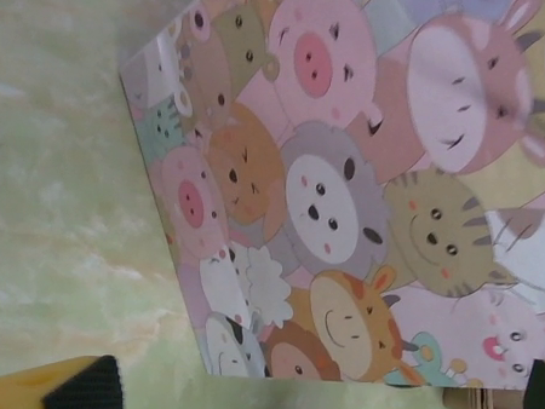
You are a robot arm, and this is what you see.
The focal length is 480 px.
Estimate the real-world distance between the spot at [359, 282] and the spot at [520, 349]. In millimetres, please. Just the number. 71
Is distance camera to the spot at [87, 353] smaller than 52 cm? Yes
